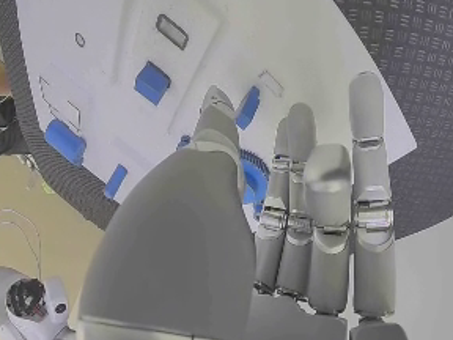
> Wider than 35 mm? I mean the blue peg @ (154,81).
no
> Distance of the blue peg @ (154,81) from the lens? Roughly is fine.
6 in
